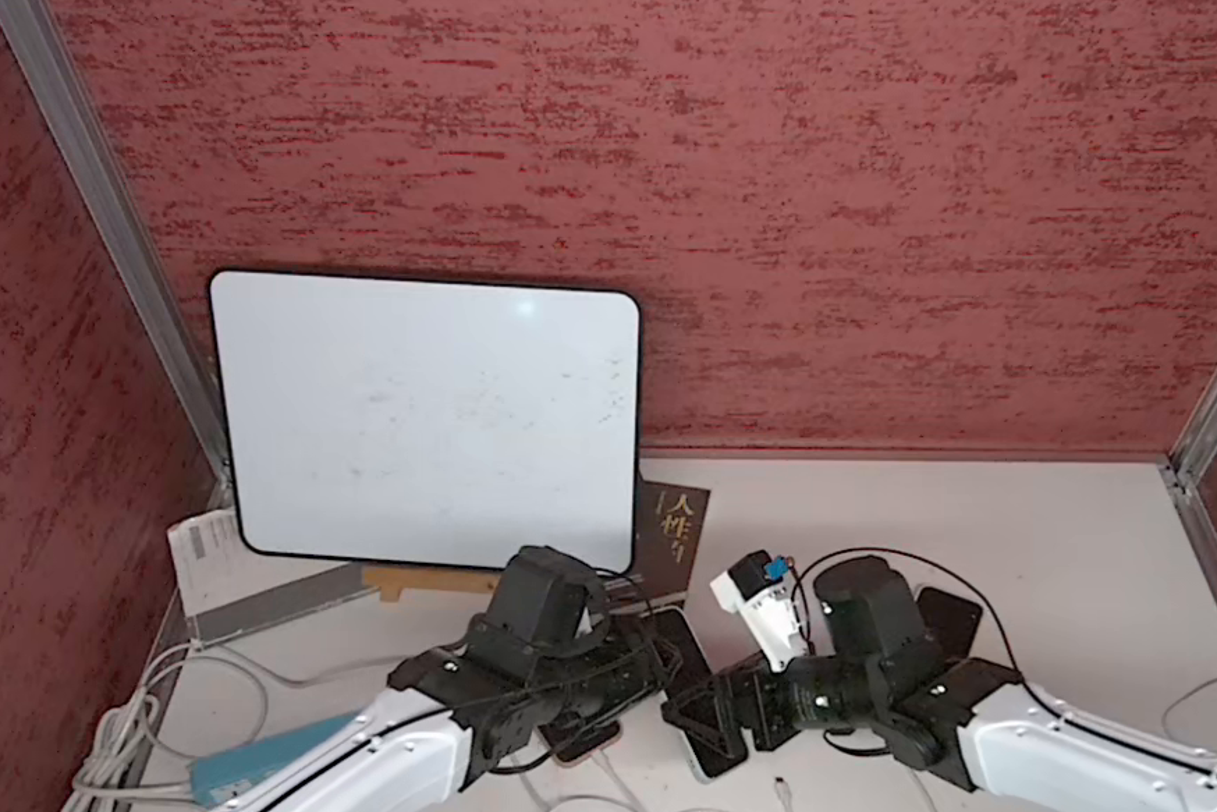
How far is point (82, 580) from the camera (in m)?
0.98
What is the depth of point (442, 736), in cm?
58.1
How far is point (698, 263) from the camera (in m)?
1.06
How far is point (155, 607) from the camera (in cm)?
112.5
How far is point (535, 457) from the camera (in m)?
1.00
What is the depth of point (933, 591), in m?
1.11
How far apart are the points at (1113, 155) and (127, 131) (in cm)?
94.2
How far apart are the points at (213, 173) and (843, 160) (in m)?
0.61
